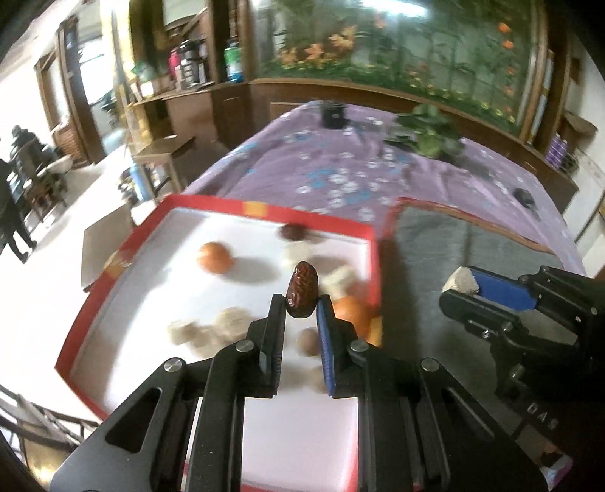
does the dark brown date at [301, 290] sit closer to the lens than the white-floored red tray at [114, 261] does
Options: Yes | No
Yes

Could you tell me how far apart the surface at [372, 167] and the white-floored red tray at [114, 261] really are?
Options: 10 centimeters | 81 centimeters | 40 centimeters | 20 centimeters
40 centimeters

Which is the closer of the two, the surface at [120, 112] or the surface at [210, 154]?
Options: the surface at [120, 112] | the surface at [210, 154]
the surface at [210, 154]

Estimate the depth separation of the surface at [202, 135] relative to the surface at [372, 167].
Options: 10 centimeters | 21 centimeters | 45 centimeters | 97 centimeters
97 centimeters

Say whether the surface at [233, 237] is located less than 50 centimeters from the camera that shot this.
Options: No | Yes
Yes

